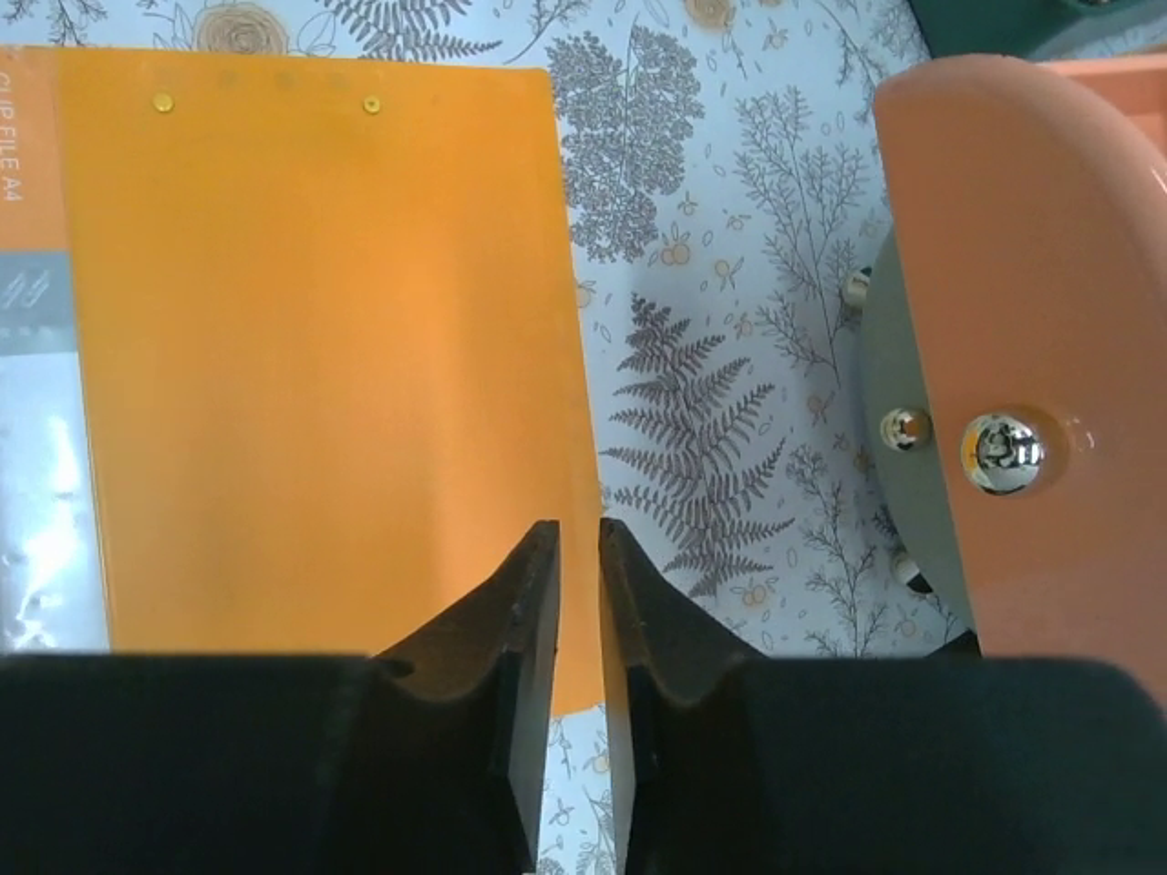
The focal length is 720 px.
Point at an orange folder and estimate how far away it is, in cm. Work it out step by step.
Location: (318, 247)
Edges: (82, 380), (584, 380)
Span in pixels = 584 - 82 = 502 px
Actual span ≈ 21.4 cm
Distance = focal length * actual span / span in pixels = 720 * 21.4 / 502 = 30.7 cm
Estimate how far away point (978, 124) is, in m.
0.17
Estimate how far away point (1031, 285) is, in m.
0.17
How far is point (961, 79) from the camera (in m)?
0.17
